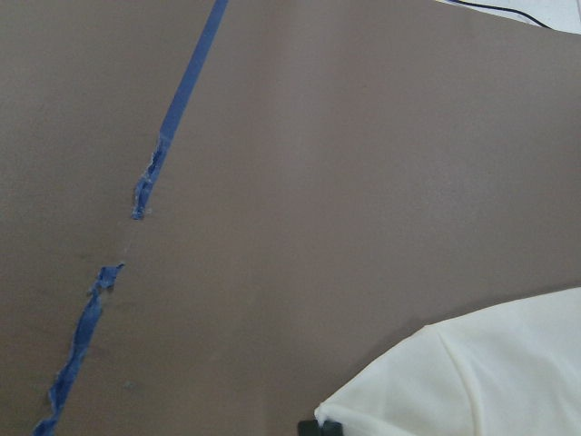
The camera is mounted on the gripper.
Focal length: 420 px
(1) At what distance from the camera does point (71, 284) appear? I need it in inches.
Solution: 8.7 in.
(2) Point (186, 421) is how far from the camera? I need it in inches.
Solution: 7.9 in.
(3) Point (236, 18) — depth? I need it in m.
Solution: 0.324 m.
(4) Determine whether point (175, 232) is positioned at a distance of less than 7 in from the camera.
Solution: No.
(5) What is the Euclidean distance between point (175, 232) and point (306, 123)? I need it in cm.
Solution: 11.5 cm.
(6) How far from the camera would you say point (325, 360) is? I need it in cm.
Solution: 21.9 cm.
